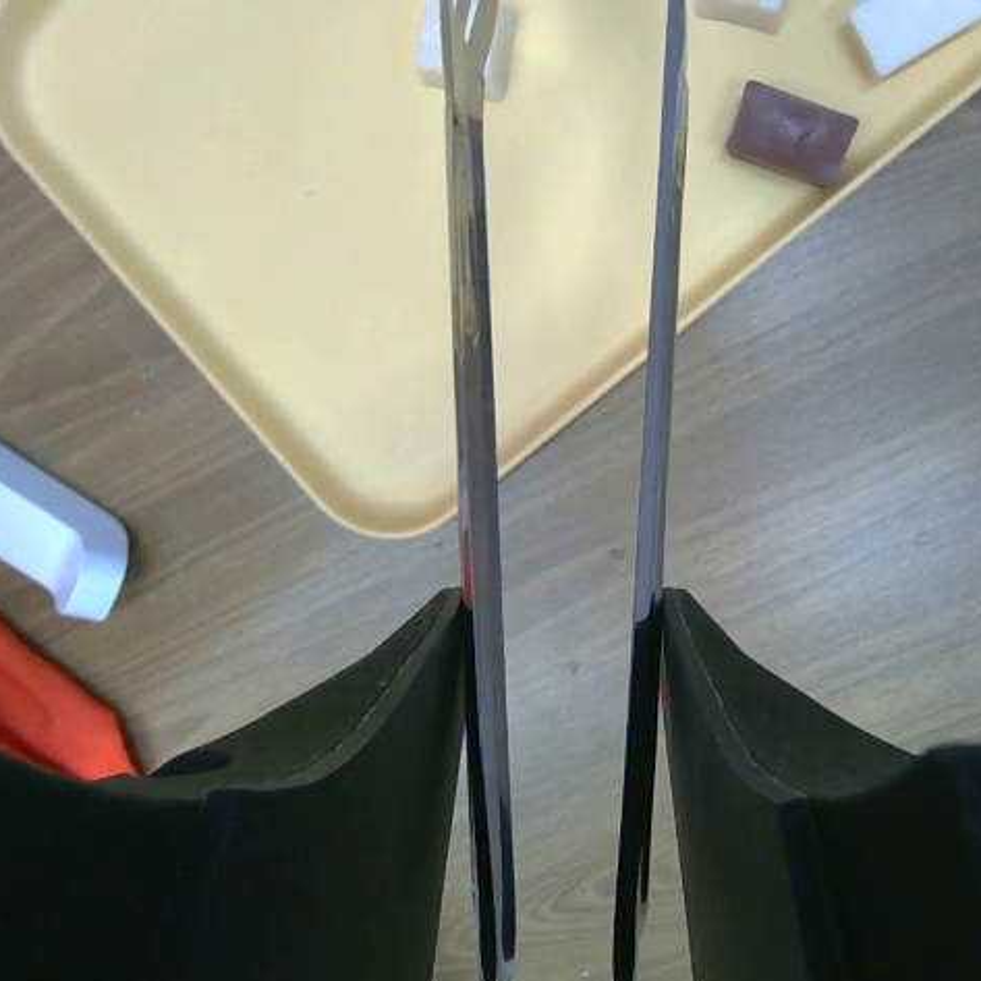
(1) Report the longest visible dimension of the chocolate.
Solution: 34 millimetres.
